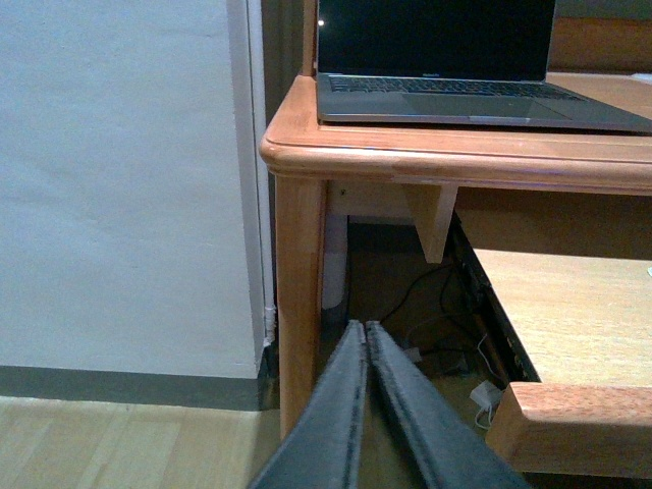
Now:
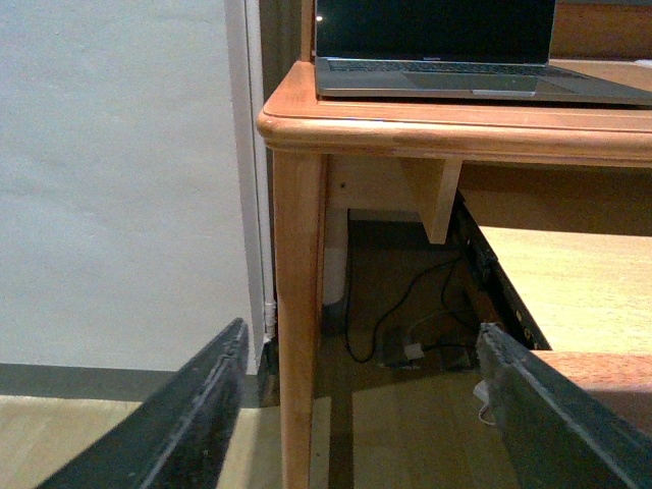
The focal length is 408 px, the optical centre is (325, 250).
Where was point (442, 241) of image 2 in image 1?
[439, 261]
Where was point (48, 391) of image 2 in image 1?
[50, 393]
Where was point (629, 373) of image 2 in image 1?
[609, 406]
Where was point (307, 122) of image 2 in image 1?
[308, 150]
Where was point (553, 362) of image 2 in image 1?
[539, 394]
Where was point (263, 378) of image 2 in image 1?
[263, 381]
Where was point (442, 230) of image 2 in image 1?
[439, 251]
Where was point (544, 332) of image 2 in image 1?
[533, 361]
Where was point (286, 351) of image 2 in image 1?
[287, 364]
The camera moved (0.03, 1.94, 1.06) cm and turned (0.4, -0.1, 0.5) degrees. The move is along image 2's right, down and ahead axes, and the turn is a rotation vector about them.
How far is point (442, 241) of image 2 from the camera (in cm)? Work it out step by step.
Match in image 1: (439, 261)
Lens distortion: small
Corrected for the turn = (439, 261) rotated by (-0.4, 0.1, -0.5) degrees = (440, 263)
Shift in y = 263 − 241 = 22 px
Pixels from centre = 263 − 250 = 13 px
Depth = (focal length × move down − pixels from centre × move ahead) / shift = (408 × 1.94 − 13 × 1.06) / 22 = (791.52 − 13.78) / 22 = 777.74 / 22 = 35.4 cm
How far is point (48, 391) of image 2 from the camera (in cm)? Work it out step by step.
Match in image 1: (50, 393)
Lens distortion: small
Corrected for the turn = (50, 393) rotated by (-0.4, 0.1, -0.5) degrees = (52, 398)
Shift in y = 398 − 391 = 7 px, too small to triangulate
Depth ≈ 89.3 cm
